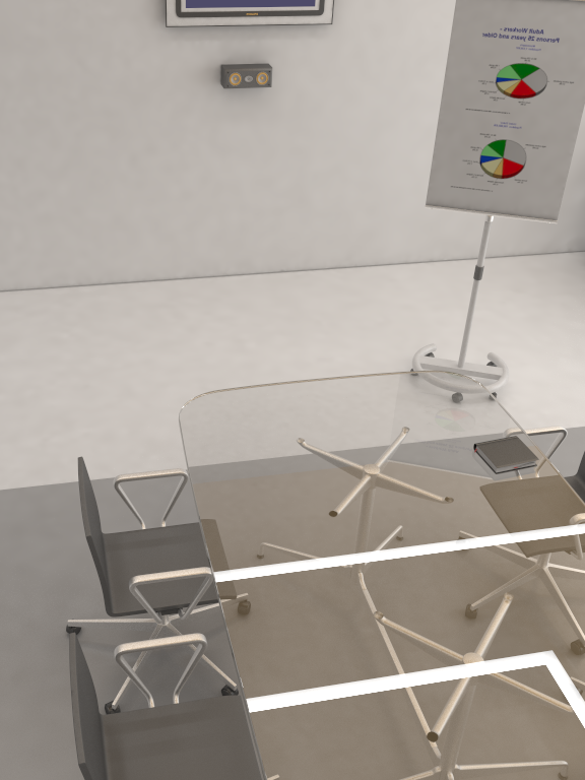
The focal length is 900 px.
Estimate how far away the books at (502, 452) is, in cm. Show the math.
Opposite edges: (473, 446), (538, 460)
True size ~ 25.1 cm
Size in the image = sqrt((538 - 473)**2 + (460 - 446)**2) = 66 px
Depth = focal length * true size / size in the image = 900 * 25.1 / 66 = 342.3 cm
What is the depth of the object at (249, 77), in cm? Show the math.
Opposite edges: (221, 76), (271, 75)
True size ~ 31.0 cm
Size in the image = sqrt((271 - 221)**2 + (76 - 75)**2) = 50 px
Depth = focal length * true size / size in the image = 900 * 31.0 / 50 = 558.0 cm
